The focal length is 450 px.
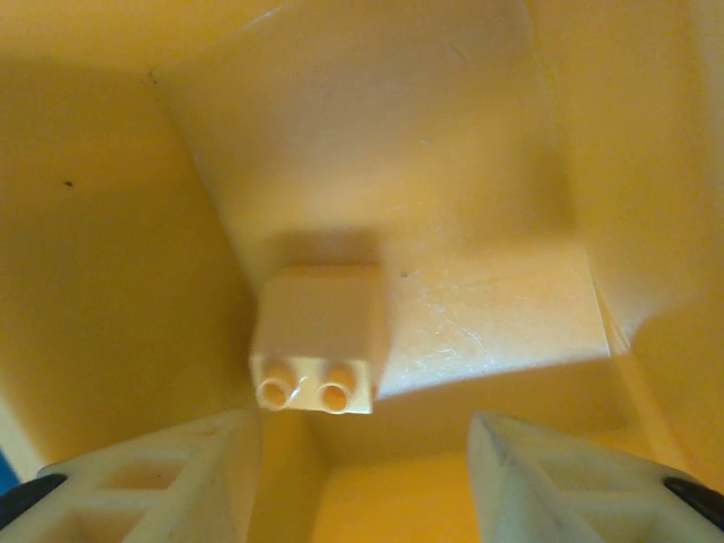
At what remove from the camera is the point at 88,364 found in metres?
0.087

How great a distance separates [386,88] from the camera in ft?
0.373

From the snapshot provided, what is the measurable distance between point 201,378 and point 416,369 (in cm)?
6.4

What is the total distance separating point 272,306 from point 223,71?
6.6cm

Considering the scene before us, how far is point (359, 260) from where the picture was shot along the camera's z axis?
5.18 inches

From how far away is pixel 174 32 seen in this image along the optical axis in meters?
0.109

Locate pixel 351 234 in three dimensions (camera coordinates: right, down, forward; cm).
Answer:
(-0.2, -1.1, 12.9)

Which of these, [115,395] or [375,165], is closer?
[115,395]

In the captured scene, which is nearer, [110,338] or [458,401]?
[110,338]

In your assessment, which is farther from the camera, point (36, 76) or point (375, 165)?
point (375, 165)

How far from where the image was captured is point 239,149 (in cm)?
12.8

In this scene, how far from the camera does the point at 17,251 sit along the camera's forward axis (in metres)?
0.080

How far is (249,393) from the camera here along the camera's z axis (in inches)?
5.06

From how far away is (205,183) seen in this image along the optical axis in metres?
0.134

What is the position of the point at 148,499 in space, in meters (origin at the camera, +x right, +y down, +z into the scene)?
(-0.028, 0.031, 0.059)

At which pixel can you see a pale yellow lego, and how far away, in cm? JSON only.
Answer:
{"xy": [320, 334], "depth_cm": 11.3}

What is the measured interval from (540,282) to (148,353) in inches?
3.96

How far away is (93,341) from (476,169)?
9.7cm
